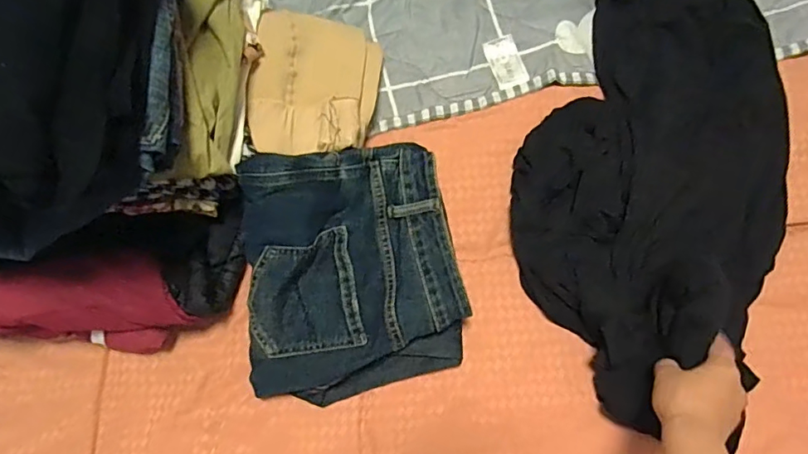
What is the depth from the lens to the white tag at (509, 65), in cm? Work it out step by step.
Edge pixels: (494, 39), (515, 86)
Real size across the line of sight ≈ 6.7 cm
Size in pixels = √((515 - 494)² + (86 - 39)²) = 51 px
Focal length ≈ 510 px
Depth = focal length × real size / size in pixels = 510 × 6.7 / 51 = 67.0 cm
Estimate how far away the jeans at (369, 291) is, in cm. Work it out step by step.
Edge pixels: (351, 148), (351, 397)
Real size across the line of sight ≈ 27.0 cm
Size in pixels = 397 - 148 = 249 px
Depth = focal length × real size / size in pixels = 510 × 27.0 / 249 = 55.3 cm
